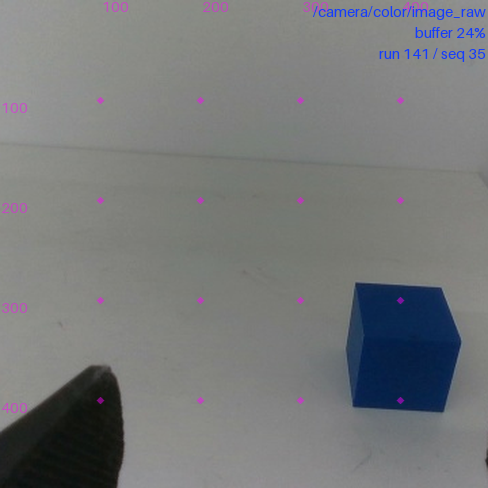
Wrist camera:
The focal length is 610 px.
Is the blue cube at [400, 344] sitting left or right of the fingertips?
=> right
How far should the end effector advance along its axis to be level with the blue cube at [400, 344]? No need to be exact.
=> ~0.18 m
